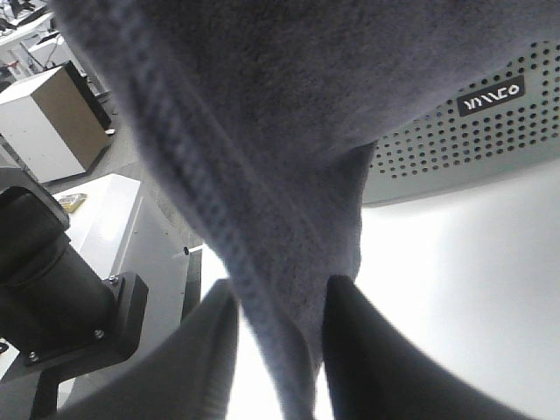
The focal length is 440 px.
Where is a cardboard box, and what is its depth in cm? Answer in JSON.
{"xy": [52, 122], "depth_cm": 241.2}
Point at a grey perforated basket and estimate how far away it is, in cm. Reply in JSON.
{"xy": [473, 148], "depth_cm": 42.5}
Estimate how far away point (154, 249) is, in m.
1.312
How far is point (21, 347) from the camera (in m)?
0.406
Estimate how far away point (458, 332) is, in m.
0.335
